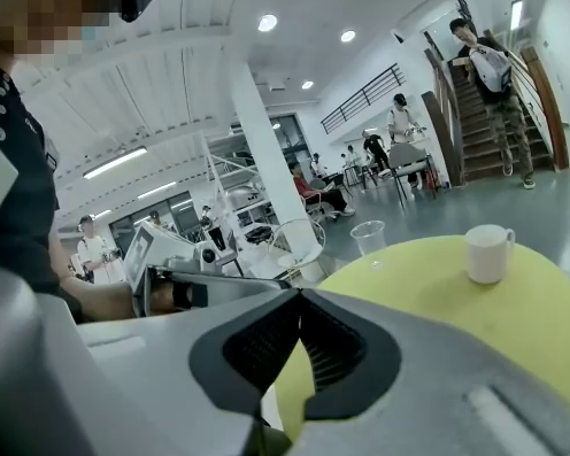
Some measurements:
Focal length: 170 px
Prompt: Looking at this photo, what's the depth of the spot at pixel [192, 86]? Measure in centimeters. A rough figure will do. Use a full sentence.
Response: The spot at pixel [192, 86] has a depth from the camera of 174 cm.

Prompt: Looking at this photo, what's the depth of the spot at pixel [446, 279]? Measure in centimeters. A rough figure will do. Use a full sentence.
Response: The spot at pixel [446, 279] has a depth from the camera of 28 cm.

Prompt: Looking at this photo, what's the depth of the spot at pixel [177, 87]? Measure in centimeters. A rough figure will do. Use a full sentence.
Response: The spot at pixel [177, 87] has a depth from the camera of 163 cm.

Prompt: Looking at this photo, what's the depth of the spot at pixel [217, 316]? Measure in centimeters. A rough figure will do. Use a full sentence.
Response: The spot at pixel [217, 316] has a depth from the camera of 8 cm.

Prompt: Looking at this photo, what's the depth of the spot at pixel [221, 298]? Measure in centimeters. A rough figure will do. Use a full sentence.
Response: The spot at pixel [221, 298] has a depth from the camera of 14 cm.

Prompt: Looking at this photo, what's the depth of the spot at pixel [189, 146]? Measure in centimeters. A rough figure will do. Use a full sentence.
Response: The spot at pixel [189, 146] has a depth from the camera of 341 cm.

